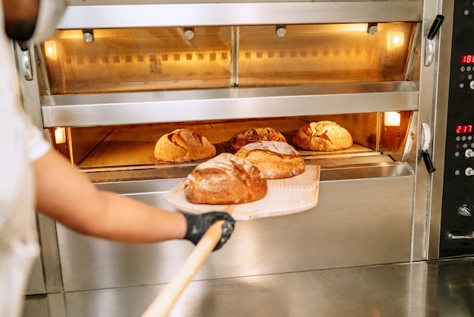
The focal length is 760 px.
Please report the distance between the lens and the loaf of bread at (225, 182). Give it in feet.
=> approx. 6.9 feet
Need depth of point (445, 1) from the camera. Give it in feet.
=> approx. 8.0 feet
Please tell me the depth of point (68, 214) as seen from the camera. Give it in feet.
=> approx. 5.1 feet
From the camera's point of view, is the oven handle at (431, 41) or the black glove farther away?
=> the oven handle
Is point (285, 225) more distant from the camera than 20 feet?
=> no
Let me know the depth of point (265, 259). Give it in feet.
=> approx. 8.2 feet
